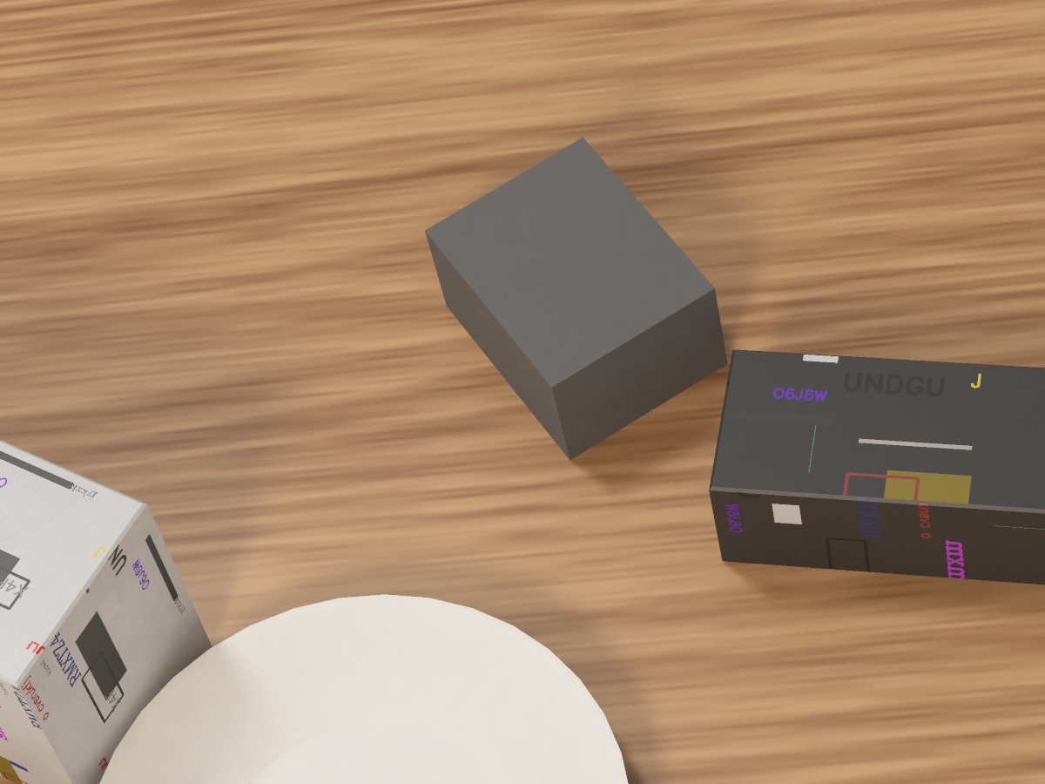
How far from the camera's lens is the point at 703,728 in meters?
0.838

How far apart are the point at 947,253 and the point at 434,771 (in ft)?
0.695

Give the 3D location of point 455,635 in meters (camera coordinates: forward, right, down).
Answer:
(0.846, -0.017, 0.064)

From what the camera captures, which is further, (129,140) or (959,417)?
(129,140)

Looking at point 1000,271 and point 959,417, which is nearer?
point 959,417

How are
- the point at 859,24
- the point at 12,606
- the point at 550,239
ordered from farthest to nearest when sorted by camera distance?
1. the point at 859,24
2. the point at 550,239
3. the point at 12,606

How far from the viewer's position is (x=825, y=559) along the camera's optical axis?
0.854 m

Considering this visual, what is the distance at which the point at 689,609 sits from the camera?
859 millimetres

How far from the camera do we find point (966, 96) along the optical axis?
0.942 m

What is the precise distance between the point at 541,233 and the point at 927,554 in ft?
0.463

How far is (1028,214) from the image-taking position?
91.5 cm

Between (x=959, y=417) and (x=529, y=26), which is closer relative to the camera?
(x=959, y=417)

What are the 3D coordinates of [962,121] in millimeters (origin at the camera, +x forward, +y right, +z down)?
(937, 128, -79)

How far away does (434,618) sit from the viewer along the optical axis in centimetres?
84.9

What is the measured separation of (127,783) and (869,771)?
19.1 centimetres

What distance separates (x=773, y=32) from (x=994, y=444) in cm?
18.9

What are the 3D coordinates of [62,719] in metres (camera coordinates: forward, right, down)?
(0.814, -0.116, 0.083)

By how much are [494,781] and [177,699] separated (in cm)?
8.7

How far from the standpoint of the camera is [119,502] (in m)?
0.814

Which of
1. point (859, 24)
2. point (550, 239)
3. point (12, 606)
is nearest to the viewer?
point (12, 606)

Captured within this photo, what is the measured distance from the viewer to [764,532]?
0.848 meters

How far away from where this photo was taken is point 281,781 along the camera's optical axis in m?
0.843

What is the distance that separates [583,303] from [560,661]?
102mm
